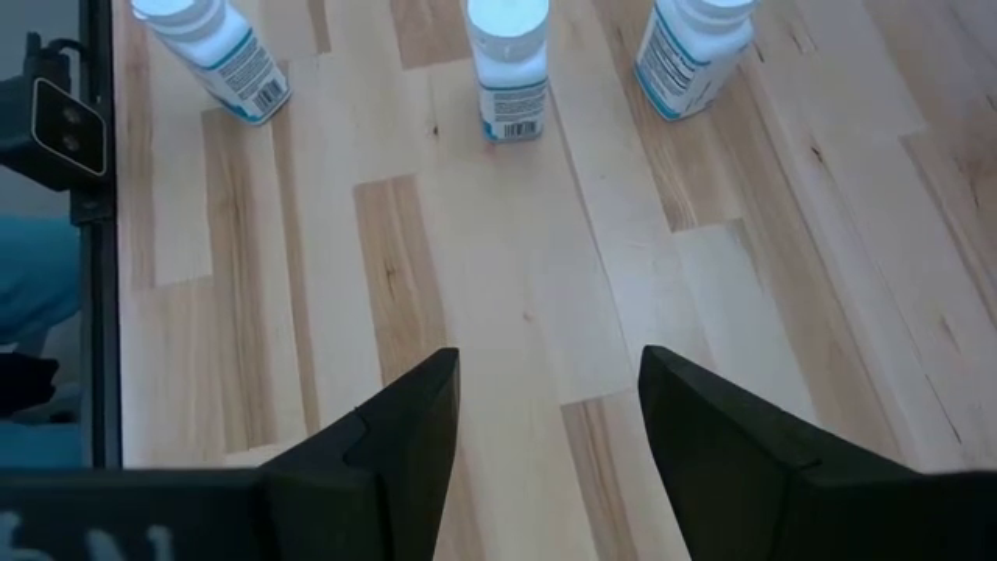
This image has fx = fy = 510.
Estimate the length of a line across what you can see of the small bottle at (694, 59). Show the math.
Real span: about 5.8 cm
Endpoints: (637, 59), (737, 59)
Apparent span = 737 - 637 = 100 px
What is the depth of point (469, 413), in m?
0.266
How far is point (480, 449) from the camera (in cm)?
26.1
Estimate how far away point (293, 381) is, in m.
0.272
